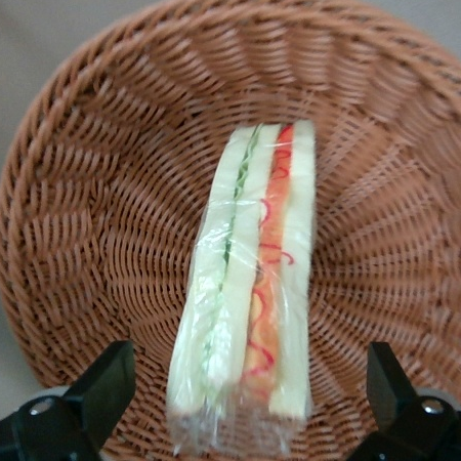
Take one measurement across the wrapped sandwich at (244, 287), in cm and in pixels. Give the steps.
Physical size ≈ 4.9 cm
Edges: (187, 287), (307, 289)
Apparent size = √((307 − 187)² + (289 − 287)²) = 120 px
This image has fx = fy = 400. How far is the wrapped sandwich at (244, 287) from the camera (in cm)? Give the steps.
Depth = focal length × physical size ÷ apparent size = 400 × 4.9 ÷ 120 = 16.3 cm
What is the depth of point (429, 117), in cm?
19.8
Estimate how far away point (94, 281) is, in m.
0.264
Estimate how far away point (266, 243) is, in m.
0.171
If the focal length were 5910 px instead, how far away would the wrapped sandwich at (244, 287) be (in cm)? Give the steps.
Depth = focal length × physical size ÷ apparent size = 5910 × 4.9 ÷ 120 = 241.3 cm
